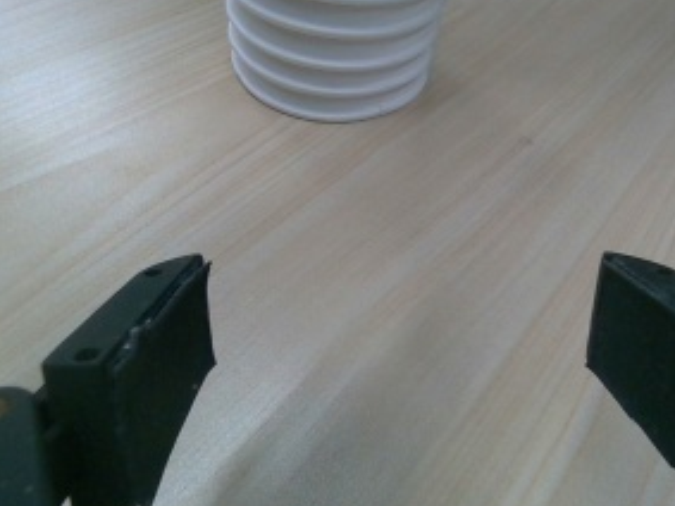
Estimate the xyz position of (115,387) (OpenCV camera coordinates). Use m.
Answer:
(-0.027, 0.017, 0.065)

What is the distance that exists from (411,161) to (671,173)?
0.108m

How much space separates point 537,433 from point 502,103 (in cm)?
14.5

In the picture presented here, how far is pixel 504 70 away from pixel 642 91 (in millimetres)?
68

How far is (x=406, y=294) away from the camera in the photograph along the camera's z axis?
158 mm

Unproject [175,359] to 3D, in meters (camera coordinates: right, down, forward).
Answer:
(-0.025, 0.017, 0.082)

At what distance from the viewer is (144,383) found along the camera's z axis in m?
0.072

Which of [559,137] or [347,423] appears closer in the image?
[347,423]

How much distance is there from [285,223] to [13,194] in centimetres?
8.9

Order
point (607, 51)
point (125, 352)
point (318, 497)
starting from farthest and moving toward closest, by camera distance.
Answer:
point (607, 51)
point (318, 497)
point (125, 352)

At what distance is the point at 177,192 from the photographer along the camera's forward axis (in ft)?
0.576

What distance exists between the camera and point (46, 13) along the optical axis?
23.4cm

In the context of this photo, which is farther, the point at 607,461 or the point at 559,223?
the point at 559,223

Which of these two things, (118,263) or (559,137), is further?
(559,137)

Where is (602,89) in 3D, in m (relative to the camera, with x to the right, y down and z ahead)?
(0.125, -0.077, 0.239)

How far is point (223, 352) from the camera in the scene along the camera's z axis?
0.141m

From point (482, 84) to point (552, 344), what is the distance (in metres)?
0.130

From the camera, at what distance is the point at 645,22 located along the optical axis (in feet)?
0.943

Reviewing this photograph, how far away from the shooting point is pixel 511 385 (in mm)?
142

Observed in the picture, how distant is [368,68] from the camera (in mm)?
187

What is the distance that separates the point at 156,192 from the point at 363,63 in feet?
0.282

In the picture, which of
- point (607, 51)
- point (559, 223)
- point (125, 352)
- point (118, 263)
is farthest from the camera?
point (607, 51)

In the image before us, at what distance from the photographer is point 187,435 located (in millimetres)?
127
